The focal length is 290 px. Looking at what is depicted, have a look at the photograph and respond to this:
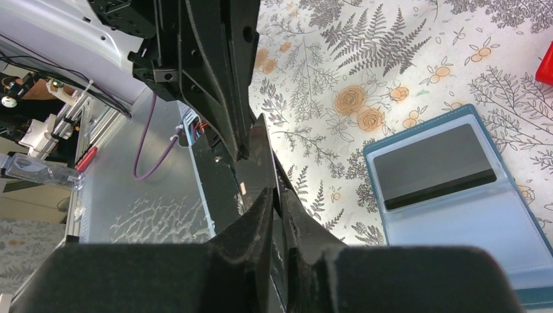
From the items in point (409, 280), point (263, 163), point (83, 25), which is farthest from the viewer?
point (83, 25)

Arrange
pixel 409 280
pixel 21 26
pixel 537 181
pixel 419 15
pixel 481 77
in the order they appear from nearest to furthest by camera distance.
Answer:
pixel 409 280
pixel 537 181
pixel 481 77
pixel 419 15
pixel 21 26

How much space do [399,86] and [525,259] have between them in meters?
0.189

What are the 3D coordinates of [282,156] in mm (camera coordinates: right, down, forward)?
(8, 0, 370)

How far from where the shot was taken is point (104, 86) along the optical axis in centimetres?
71.9

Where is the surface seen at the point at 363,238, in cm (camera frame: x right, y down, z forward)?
(8.1, 7.6, 26.8)

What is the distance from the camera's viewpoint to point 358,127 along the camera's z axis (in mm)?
318

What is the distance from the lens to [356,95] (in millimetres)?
336

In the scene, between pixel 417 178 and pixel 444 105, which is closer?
pixel 417 178

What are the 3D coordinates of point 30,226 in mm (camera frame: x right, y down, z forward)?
(-1630, 460, 1916)

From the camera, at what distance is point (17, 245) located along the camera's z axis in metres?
1.779

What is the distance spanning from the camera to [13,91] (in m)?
1.046

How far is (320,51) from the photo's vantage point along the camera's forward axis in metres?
0.404

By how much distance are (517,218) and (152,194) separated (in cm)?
51.7

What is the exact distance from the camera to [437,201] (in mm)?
232

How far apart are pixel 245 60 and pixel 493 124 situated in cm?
21.0

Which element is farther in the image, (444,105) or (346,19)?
(346,19)

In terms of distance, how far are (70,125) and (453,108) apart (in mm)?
1327

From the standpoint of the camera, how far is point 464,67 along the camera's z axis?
27.1cm

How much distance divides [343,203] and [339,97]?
0.133m

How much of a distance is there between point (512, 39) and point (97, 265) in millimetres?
340

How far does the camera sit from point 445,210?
0.225m

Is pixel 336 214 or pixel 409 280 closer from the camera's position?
pixel 409 280
